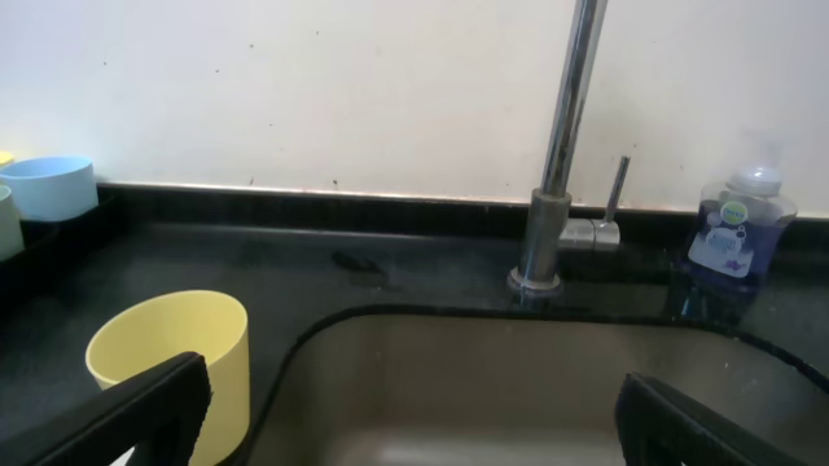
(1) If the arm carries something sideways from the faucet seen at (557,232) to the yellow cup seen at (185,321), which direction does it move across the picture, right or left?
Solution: Left.
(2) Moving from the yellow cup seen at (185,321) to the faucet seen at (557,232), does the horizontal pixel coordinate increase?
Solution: Yes.
